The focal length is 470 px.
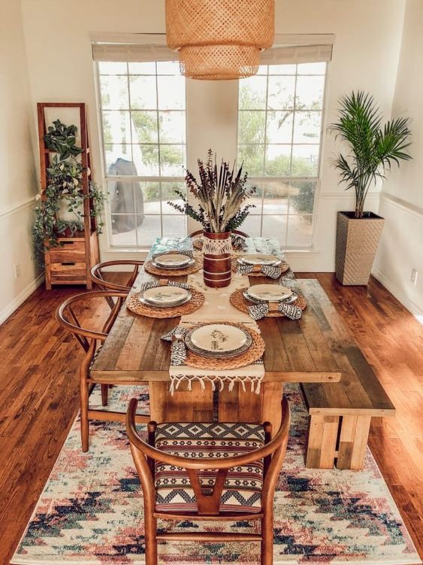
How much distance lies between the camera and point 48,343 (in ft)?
11.5

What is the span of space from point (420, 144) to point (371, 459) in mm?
2861

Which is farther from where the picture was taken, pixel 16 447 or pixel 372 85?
pixel 372 85

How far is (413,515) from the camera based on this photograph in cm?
202

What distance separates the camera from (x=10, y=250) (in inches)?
159

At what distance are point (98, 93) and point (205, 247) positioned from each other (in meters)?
2.94

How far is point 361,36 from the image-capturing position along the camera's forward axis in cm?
441

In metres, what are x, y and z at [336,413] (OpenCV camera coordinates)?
(0.57, 0.60, 2.14)

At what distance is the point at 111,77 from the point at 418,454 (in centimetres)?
416

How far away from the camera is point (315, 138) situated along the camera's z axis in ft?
15.7

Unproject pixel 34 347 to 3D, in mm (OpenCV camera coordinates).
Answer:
(-1310, 477, 3445)

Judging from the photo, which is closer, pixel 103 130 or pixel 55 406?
pixel 55 406

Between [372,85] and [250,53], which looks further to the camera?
[372,85]

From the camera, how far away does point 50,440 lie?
2463 millimetres

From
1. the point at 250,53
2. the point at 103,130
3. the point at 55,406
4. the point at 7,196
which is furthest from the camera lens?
the point at 103,130

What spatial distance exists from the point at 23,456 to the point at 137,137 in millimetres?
3382

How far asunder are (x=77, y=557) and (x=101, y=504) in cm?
26

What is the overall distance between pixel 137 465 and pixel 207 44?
177 cm

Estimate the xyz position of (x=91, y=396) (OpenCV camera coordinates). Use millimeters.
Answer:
(-743, 702, 2885)

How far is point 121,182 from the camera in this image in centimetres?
493

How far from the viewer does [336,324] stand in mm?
2135

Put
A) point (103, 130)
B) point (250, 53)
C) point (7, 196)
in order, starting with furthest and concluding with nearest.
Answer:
1. point (103, 130)
2. point (7, 196)
3. point (250, 53)

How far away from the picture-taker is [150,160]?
191 inches
